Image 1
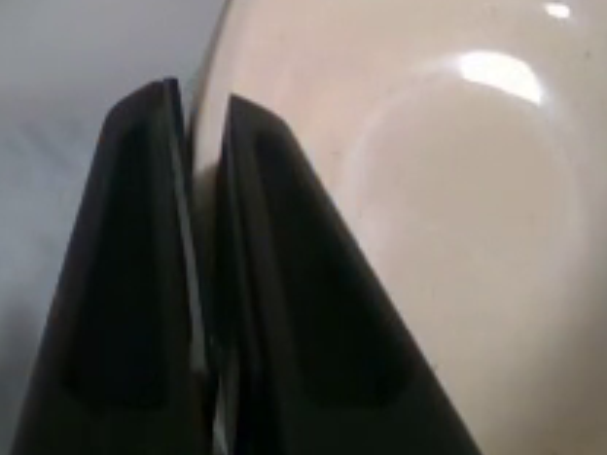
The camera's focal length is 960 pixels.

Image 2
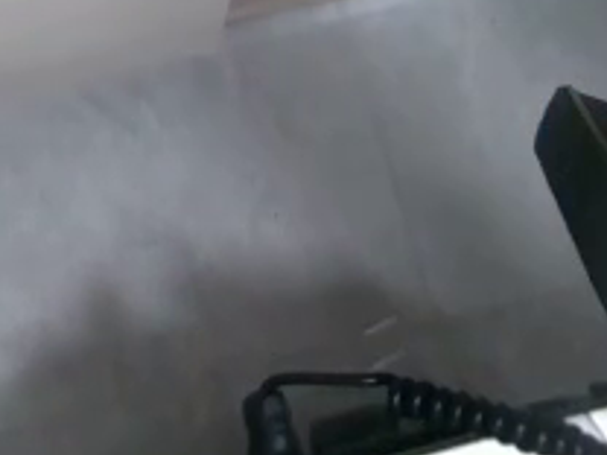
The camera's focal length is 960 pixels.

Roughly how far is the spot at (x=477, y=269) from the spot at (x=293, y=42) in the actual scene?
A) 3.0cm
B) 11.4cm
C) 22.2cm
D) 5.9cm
C) 22.2cm
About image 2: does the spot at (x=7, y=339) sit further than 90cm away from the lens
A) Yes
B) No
B) No
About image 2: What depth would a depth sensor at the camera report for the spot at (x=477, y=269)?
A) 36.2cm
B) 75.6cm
B) 75.6cm
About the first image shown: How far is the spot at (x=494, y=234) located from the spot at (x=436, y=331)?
2.1cm.
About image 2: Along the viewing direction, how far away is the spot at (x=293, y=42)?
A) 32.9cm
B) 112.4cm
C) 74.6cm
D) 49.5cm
C) 74.6cm
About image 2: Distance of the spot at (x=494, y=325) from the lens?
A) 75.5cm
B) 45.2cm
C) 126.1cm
A) 75.5cm
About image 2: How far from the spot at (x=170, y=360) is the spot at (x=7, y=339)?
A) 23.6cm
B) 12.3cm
B) 12.3cm
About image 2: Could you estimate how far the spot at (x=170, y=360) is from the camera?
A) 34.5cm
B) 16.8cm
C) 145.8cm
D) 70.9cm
D) 70.9cm
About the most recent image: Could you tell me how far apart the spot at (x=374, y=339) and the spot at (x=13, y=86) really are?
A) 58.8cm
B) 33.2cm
B) 33.2cm
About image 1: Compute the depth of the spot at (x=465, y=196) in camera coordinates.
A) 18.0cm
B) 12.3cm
A) 18.0cm
